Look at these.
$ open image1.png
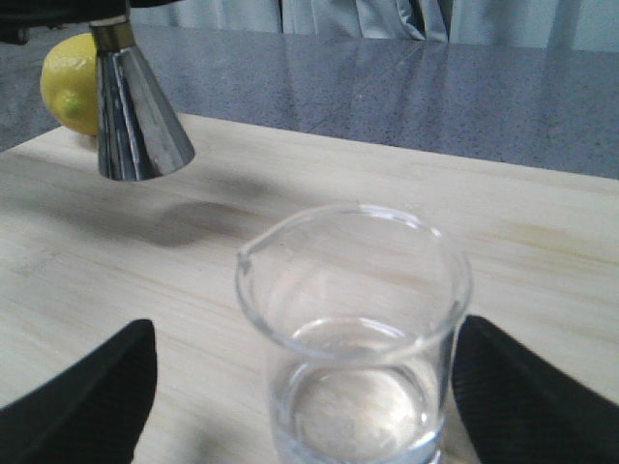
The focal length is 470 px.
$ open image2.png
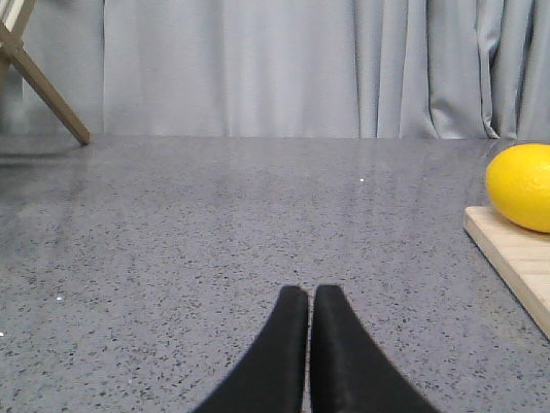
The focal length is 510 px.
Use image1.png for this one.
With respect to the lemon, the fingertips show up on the right side of the frame.
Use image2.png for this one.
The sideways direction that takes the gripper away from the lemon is left.
